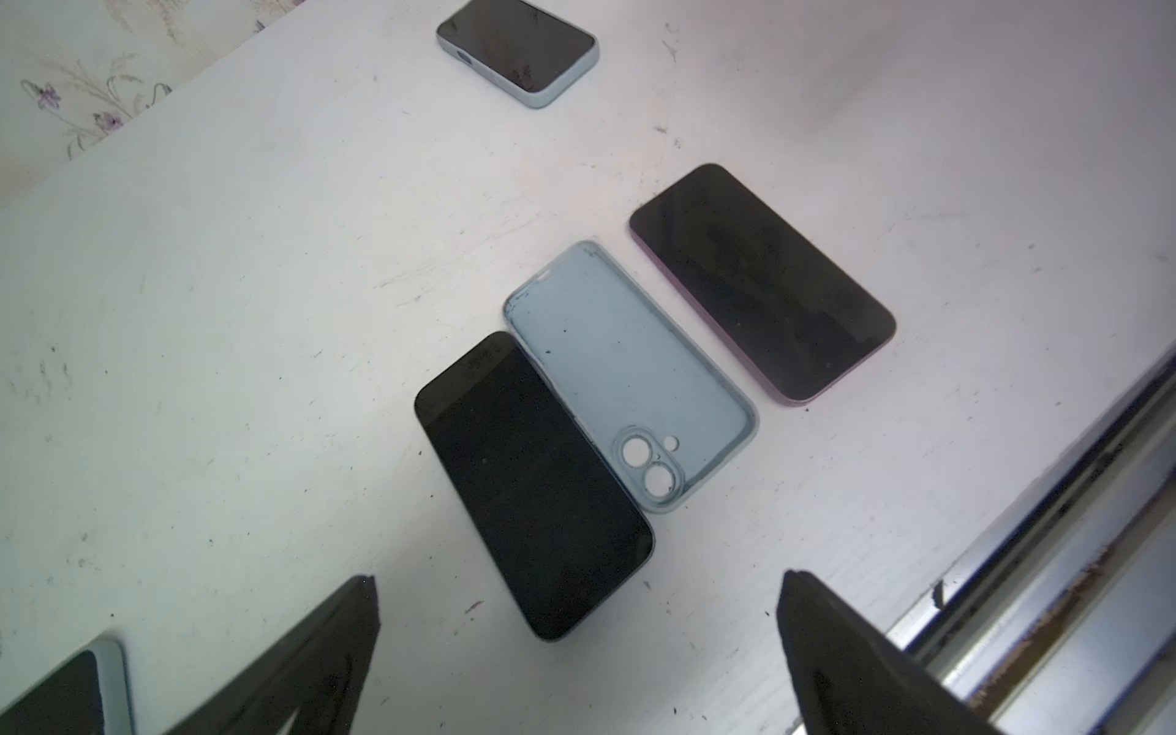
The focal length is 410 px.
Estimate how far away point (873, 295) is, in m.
0.22
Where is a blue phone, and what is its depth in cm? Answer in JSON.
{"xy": [520, 47], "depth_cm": 33.6}
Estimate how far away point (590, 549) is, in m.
0.20
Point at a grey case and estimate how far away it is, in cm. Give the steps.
Position in the image: (631, 376)
Edge pixels: (531, 278), (712, 472)
Size in pixels = √((712 − 531)² + (472 − 278)²) = 265 px
Physical size ≈ 15.2 cm
Depth = focal length × physical size / size in pixels = 410 × 15.2 / 265 = 23.5 cm
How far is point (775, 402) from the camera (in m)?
0.21
